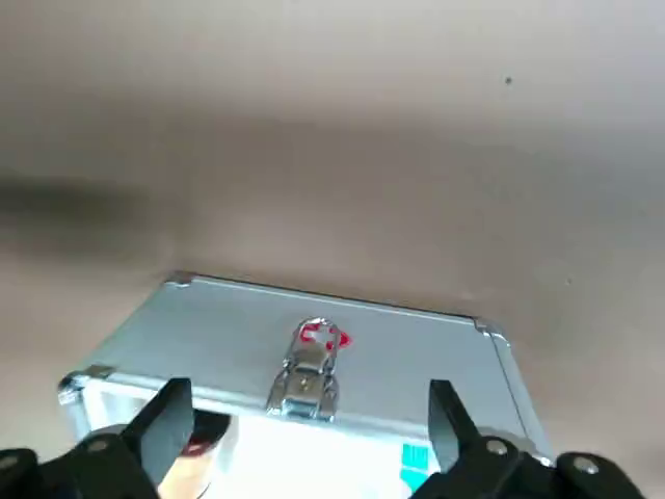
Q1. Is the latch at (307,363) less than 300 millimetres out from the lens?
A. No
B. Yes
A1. B.

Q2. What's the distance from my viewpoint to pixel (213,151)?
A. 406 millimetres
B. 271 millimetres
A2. B.

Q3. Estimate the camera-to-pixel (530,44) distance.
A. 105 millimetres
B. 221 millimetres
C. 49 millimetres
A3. B.

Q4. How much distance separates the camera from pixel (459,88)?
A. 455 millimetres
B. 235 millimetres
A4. B.

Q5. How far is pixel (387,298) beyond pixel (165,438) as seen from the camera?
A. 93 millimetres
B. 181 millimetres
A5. B.

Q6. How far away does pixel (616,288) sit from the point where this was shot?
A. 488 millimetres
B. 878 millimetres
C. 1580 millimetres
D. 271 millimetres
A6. D.

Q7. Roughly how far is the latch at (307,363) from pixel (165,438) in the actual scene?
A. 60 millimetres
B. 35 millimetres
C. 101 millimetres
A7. C.

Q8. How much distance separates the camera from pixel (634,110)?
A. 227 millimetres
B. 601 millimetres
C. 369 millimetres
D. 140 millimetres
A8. A.

